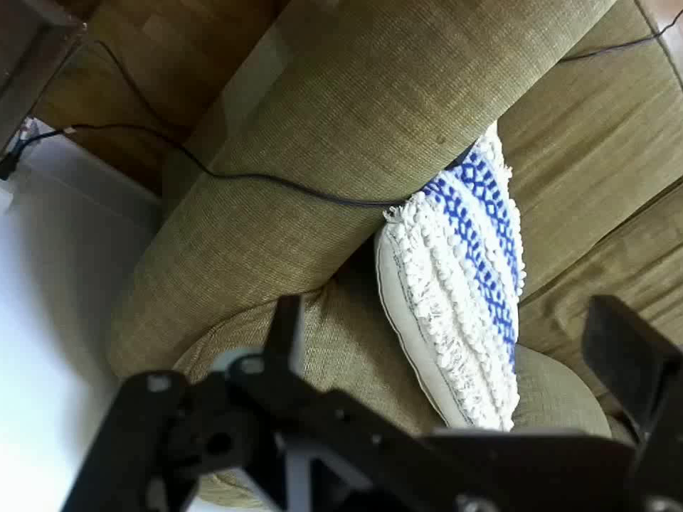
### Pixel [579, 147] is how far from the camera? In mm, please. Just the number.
952

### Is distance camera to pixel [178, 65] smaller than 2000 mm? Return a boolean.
true

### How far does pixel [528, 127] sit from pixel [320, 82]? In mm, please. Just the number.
471

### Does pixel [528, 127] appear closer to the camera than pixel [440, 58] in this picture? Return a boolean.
false

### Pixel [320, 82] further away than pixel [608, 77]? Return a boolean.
false

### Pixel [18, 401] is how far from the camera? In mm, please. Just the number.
690

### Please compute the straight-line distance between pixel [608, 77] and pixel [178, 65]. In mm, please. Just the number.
875

